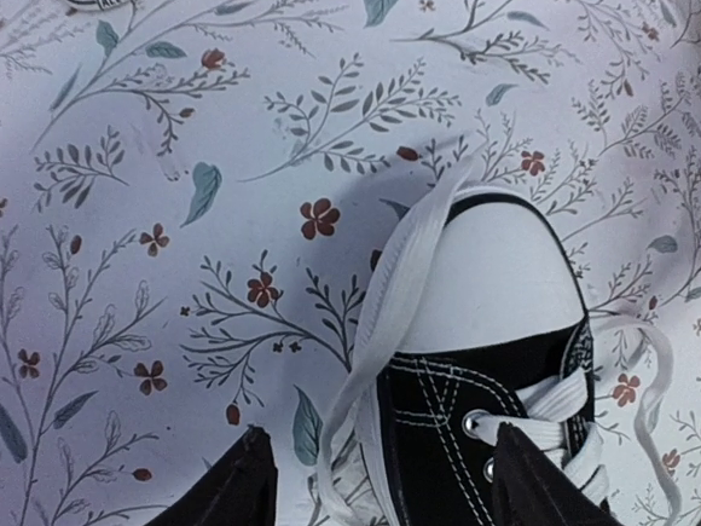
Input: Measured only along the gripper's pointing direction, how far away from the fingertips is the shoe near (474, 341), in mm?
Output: Looks like 33 millimetres.
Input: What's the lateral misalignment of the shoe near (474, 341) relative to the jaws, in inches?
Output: About 1.1 inches right.
